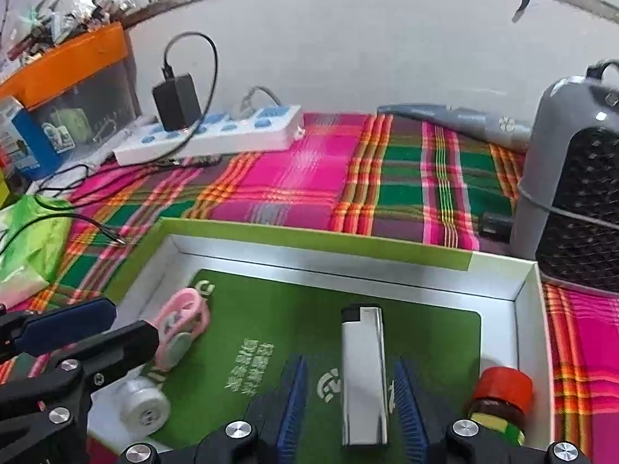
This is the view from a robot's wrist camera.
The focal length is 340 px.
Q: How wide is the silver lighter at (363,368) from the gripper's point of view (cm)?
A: 2.0 cm.
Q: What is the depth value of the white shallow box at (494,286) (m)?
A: 0.180 m.
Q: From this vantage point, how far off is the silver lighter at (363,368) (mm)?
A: 156 mm.
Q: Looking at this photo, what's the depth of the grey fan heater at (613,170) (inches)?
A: 4.8 in.
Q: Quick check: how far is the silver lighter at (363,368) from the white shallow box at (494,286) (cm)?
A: 8.8 cm.
